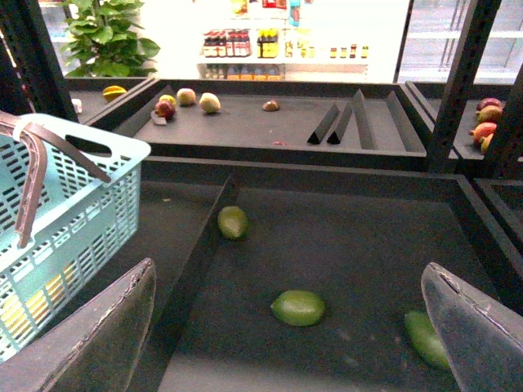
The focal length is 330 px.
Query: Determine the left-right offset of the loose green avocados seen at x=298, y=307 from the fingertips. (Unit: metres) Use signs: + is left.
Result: -0.050
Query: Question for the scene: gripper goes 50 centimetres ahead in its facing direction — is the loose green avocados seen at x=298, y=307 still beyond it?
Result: No.
